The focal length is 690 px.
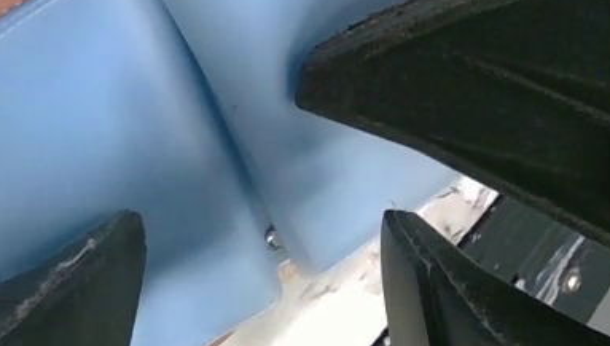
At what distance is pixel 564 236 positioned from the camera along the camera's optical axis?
325mm

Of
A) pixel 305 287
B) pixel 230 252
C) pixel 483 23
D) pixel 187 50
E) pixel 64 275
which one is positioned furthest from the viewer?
pixel 305 287

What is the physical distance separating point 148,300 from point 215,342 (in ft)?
0.120

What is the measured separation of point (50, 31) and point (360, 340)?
150 millimetres

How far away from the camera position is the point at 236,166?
0.531 ft

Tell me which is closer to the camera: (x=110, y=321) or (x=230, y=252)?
(x=110, y=321)

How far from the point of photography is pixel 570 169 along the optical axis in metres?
0.137

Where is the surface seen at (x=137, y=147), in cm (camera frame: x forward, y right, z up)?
(14.3, -3.5, 0.5)

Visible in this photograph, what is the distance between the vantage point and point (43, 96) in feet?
0.413

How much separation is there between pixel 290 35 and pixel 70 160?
2.08 inches

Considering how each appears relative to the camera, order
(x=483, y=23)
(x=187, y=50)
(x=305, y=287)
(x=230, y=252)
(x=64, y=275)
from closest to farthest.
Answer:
(x=64, y=275), (x=483, y=23), (x=187, y=50), (x=230, y=252), (x=305, y=287)

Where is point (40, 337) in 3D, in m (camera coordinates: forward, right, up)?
(0.088, -0.034, -0.021)

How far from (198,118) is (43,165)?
0.035 meters

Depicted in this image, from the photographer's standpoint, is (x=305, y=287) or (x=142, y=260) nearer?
(x=142, y=260)

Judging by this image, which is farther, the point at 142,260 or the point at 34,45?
the point at 142,260

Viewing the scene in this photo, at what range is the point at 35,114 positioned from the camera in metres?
0.125

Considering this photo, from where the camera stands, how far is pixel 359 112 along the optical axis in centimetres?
14.6

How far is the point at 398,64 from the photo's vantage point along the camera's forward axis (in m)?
0.135

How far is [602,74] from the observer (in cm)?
12.3

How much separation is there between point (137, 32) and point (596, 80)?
0.088 m

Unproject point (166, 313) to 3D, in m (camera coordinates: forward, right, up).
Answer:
(0.158, -0.032, -0.032)

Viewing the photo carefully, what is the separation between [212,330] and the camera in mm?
169
